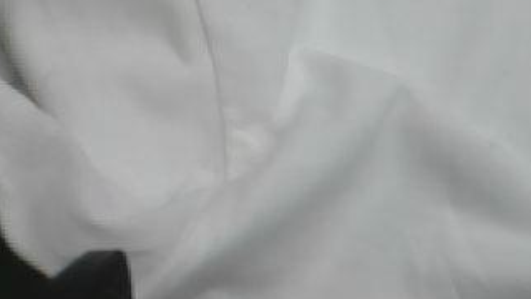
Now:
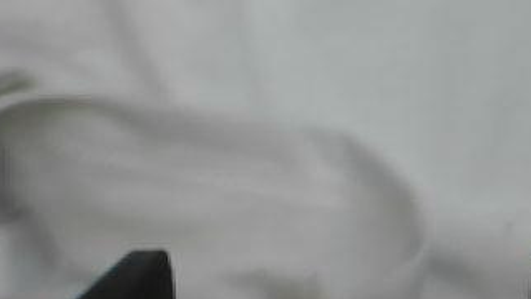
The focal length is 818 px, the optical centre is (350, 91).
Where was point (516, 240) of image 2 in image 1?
[488, 164]
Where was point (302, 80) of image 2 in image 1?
[361, 10]
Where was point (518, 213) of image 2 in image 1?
[493, 145]
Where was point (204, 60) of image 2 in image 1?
out of view
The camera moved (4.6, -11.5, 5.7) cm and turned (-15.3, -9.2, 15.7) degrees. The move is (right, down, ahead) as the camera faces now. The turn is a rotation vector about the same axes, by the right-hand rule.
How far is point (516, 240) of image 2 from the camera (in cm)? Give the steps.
Match in image 1: (488, 164)
Lens distortion: small
With the camera's turn undone = (488, 164) rotated by (15.3, 9.2, -15.7) degrees = (616, -117)
Shift in y = -117 − 240 = -357 px
Pixels from centre = -117 − 91 = -208 px
Depth = (focal length × move down − pixels from centre × move ahead) / shift = (818 × (-11.5) − (-208) × 5.7) / (-357) = (-9407 − (-1185.6)) / (-357) = -8221.4 / (-357) = 23.0 cm
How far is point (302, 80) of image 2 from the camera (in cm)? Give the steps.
Match in image 1: (361, 10)
Lens distortion: small
With the camera's turn undone = (361, 10) rotated by (15.3, 9.2, -15.7) degrees = (442, -241)
Shift in y = -241 − 80 = -321 px
Pixels from centre = -241 − 91 = -332 px
Depth = (focal length × move down − pixels from centre × move ahead) / shift = (818 × (-11.5) − (-332) × 5.7) / (-321) = (-9407 − (-1892.4)) / (-321) = -7514.6 / (-321) = 23.4 cm
